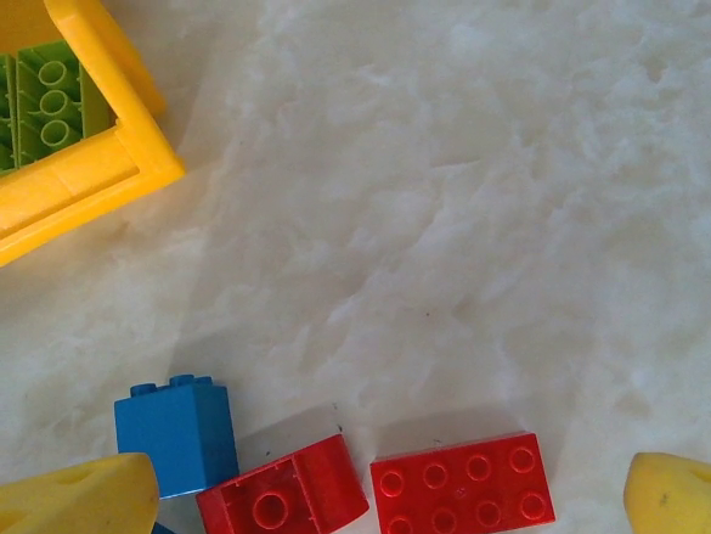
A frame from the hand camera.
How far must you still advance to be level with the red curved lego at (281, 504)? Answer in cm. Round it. Approx. 6 cm.
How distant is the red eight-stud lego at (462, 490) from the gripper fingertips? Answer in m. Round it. Approx. 0.09 m.
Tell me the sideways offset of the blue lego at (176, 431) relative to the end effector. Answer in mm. Left: 79 mm.
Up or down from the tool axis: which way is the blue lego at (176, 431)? Down.
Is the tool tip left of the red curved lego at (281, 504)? No.
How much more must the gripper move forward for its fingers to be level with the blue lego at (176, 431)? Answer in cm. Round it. Approx. 7 cm.
